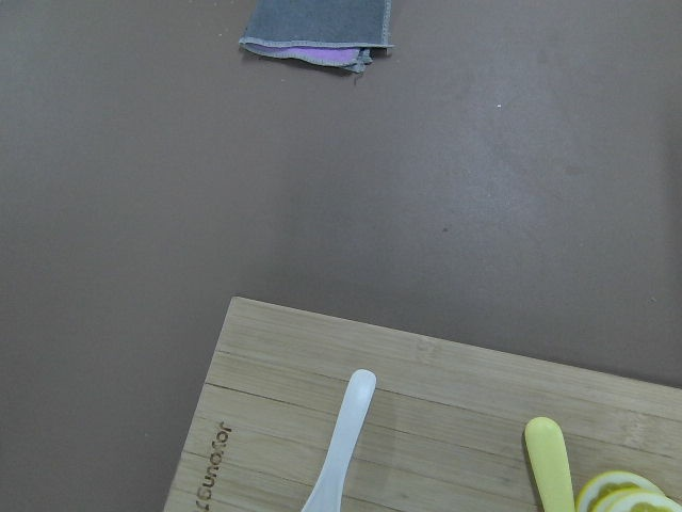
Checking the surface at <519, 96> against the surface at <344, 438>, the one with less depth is the surface at <344, 438>.
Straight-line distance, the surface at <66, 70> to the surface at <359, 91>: 28.3cm.
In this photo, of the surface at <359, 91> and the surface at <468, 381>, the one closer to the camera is the surface at <468, 381>.
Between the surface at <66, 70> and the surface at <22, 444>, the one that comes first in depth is the surface at <22, 444>.
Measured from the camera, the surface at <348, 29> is 44.5cm away.
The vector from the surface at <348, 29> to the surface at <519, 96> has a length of 16.2cm.
